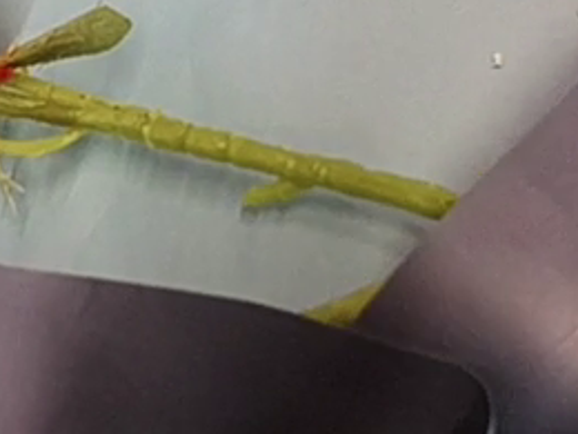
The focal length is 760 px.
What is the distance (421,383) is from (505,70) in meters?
0.053

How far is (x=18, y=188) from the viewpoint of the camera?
0.530ft

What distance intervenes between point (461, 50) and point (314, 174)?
0.033 m

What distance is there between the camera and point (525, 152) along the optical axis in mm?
110

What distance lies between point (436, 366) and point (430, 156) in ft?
0.118

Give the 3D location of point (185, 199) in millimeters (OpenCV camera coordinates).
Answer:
(-19, -3, 140)

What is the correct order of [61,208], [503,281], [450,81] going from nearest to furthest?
1. [503,281]
2. [450,81]
3. [61,208]

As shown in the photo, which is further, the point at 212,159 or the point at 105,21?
the point at 105,21

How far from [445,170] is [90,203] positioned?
72 mm

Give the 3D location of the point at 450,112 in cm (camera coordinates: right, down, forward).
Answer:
(2.6, -1.7, 12.2)

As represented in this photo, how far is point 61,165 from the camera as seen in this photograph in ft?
0.519

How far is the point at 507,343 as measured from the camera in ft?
0.325

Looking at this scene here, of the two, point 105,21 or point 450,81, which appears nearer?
point 450,81

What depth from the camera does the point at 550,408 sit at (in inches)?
3.65

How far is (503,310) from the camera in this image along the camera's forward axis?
102 mm

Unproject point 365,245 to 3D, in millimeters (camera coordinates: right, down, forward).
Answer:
(12, 5, 120)

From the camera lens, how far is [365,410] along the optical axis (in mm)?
100

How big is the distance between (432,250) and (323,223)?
2.1cm

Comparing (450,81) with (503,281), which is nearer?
(503,281)

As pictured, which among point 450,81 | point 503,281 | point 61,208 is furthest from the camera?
point 61,208

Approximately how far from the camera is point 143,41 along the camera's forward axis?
0.162m

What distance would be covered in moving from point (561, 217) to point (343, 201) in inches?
1.45

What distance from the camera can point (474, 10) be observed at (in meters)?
0.127
